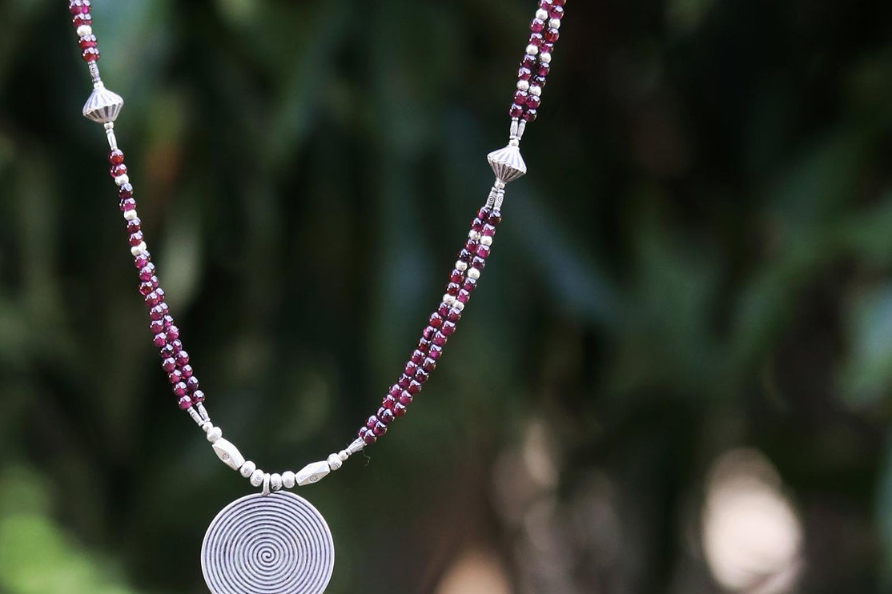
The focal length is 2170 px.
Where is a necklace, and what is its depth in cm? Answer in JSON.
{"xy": [283, 523], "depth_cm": 49.0}
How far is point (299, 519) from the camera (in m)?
0.489
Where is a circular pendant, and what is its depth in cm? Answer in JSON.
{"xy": [267, 556], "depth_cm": 48.8}
